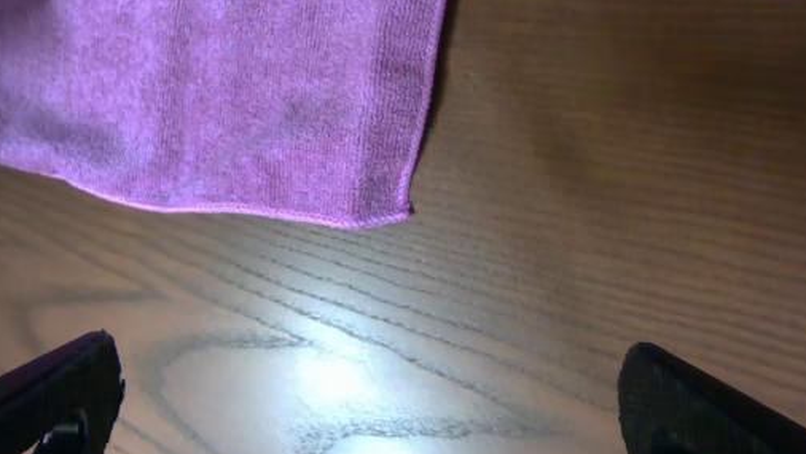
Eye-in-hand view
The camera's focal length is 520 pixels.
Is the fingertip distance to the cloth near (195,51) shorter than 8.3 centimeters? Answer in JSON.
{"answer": false}

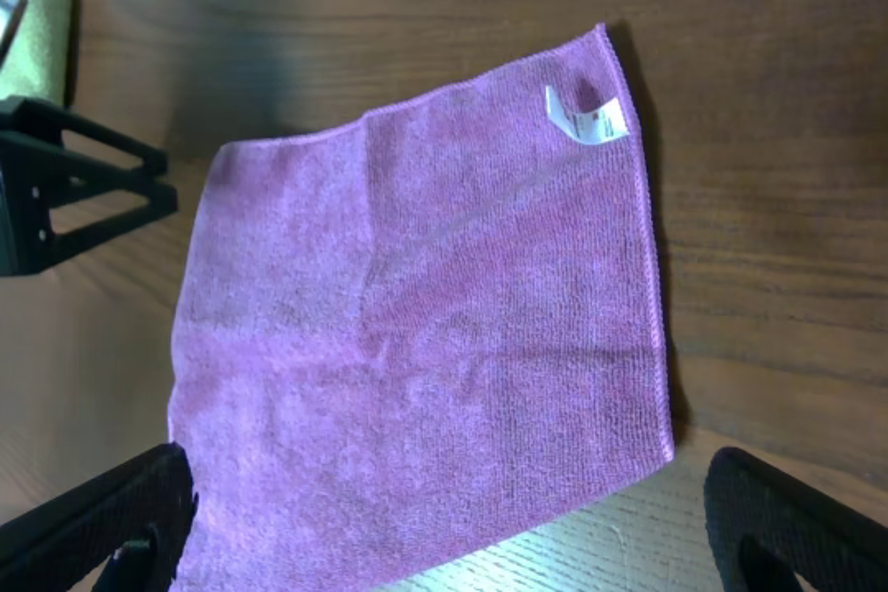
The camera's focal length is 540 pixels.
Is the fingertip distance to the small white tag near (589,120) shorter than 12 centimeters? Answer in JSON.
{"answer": false}

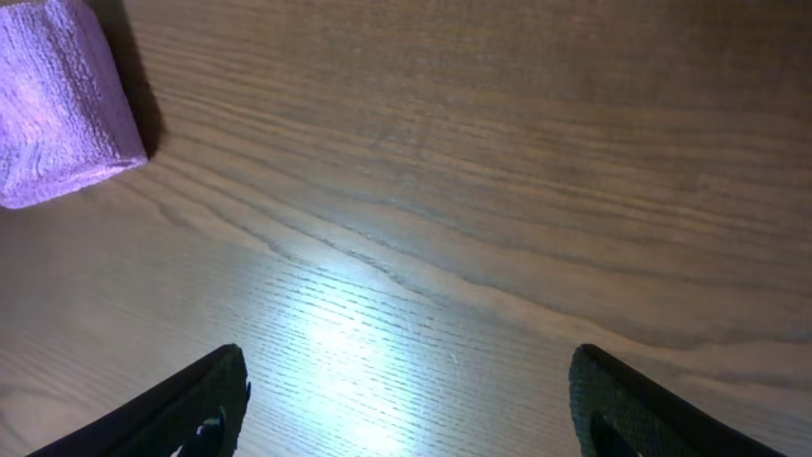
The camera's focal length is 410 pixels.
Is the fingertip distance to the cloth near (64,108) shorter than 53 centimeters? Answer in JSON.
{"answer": true}

